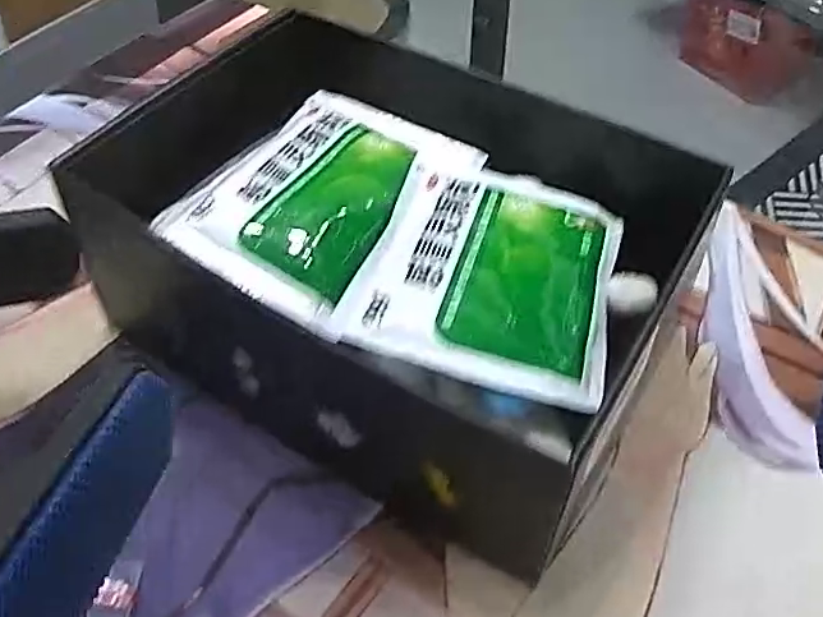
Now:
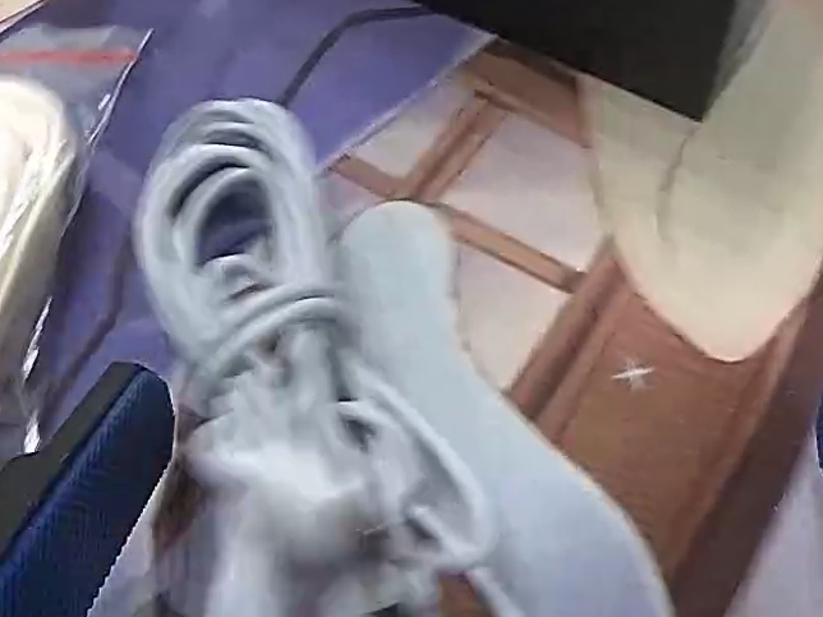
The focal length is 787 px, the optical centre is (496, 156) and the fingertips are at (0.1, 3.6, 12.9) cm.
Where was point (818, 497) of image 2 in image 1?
out of view
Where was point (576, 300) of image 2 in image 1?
out of view
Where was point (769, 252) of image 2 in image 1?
out of view
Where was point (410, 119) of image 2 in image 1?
[320, 576]
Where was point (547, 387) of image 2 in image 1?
out of view
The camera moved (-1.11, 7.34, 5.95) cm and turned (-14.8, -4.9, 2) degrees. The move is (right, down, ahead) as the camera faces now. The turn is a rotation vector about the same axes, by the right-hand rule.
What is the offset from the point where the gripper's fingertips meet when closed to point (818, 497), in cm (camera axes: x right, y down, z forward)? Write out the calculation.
In image 1: out of view, so can't triangulate
Depth ≈ 11.4 cm
Right of the camera ≈ 5.4 cm
Down from the camera ≈ 5.7 cm
Offset = (right, down, depth) − fingertips = (5.4, 5.7, 11.4) − (0.1, 3.6, 12.9) = (5.3, 2.1, -1.5) cm
Between the fingers? no
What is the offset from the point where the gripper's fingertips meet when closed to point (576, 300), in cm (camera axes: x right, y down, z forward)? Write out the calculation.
In image 1: out of view, so can't triangulate
Depth ≈ 13.7 cm
Right of the camera = (x − centre x) × depth ÷ focal length = (576 − 496) × 13.7 ÷ 787 = 1.4 cm
Down from the camera = (y − centre y) × depth ÷ focal length = (300 − 156) × 13.7 ÷ 787 = 2.5 cm
Offset = (right, down, depth) − fingertips = (1.4, 2.5, 13.7) − (0.1, 3.6, 12.9) = (1.3, -1.1, 0.8) cm
Between the fingers? maybe
